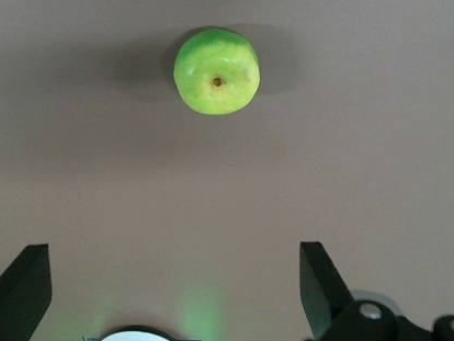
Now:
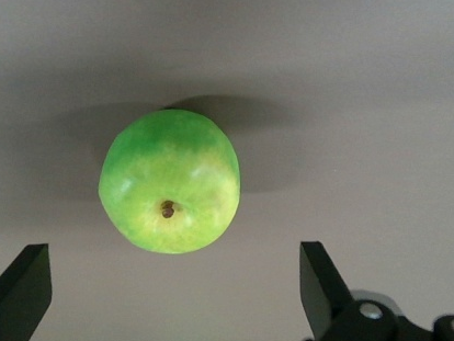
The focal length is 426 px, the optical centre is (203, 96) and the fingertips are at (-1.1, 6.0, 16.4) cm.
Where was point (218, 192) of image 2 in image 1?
[248, 71]
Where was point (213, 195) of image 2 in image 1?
[245, 72]
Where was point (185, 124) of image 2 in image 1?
[227, 33]
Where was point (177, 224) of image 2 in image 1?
[223, 90]
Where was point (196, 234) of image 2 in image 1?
[235, 98]
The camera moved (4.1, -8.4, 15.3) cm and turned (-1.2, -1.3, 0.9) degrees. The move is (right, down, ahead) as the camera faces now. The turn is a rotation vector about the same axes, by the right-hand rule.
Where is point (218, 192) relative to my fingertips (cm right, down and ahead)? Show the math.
Same point in image 1: (248, 71)
Lens distortion: small
Without the rotation = (248, 71) rotated by (1.2, 1.3, -0.9) degrees = (257, 61)
Shift in y = 61 − 192 = -131 px
Pixels from centre = 61 − 96 = -35 px
Depth = (focal length × move down − pixels from centre × move ahead) ÷ shift = (426 × (-8.4) − (-35) × 15.3) ÷ (-131) = (-3578.4 − (-535.5)) ÷ (-131) = -3042.9 ÷ (-131) = 23.2 cm
Right of the camera = (x − centre x) × depth ÷ focal length = (218 − 203) × 23.2 ÷ 426 = 0.8 cm
Down from the camera = (y − centre y) × depth ÷ focal length = (192 − 96) × 23.2 ÷ 426 = 5.2 cm
Offset = (right, down, depth) − fingertips = (0.8, 5.2, 23.2) − (-1.1, 6.0, 16.4) = (1.9, -0.8, 6.8) cm
Between the fingers? no
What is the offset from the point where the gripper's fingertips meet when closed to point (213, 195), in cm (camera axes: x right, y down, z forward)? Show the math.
Same point in image 1: (245, 72)
Lens distortion: small
Without the rotation = (245, 72) rotated by (1.2, 1.3, -0.9) degrees = (254, 62)
Shift in y = 62 − 195 = -133 px
Pixels from centre = 62 − 96 = -34 px
Depth = (focal length × move down − pixels from centre × move ahead) ÷ shift = (426 × (-8.4) − (-34) × 15.3) ÷ (-133) = (-3578.4 − (-520.2)) ÷ (-133) = -3058.2 ÷ (-133) = 23.0 cm
Right of the camera = (x − centre x) × depth ÷ focal length = (213 − 203) × 23.0 ÷ 426 = 0.5 cm
Down from the camera = (y − centre y) × depth ÷ focal length = (195 − 96) × 23.0 ÷ 426 = 5.3 cm
Offset = (right, down, depth) − fingertips = (0.5, 5.3, 23.0) − (-1.1, 6.0, 16.4) = (1.6, -0.7, 6.6) cm
Between the fingers? no
